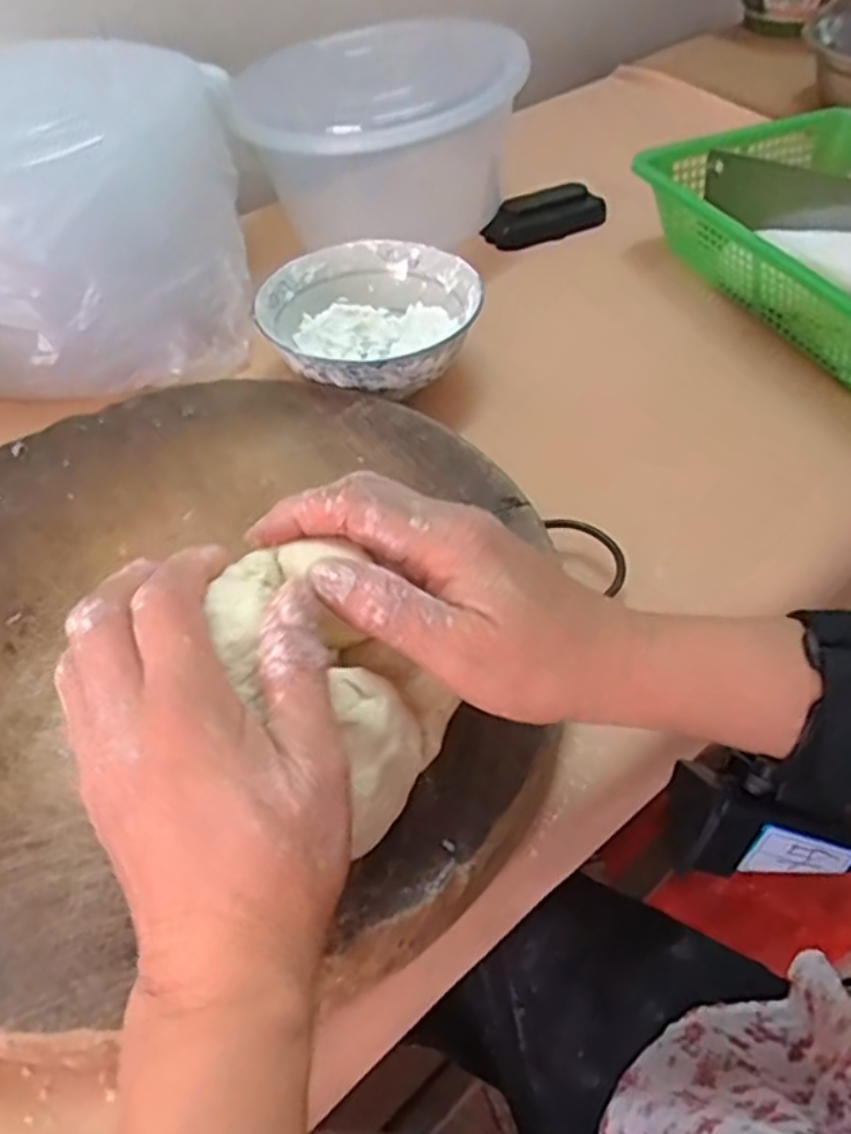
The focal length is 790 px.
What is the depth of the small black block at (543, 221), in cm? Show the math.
Edges: (480, 233), (604, 201)
True span ≈ 11.1 cm
Apparent span = √((604 − 480)² + (233 − 201)²) = 128 px
Depth = focal length × true span ÷ apparent span = 790 × 11.1 ÷ 128 = 68.5 cm
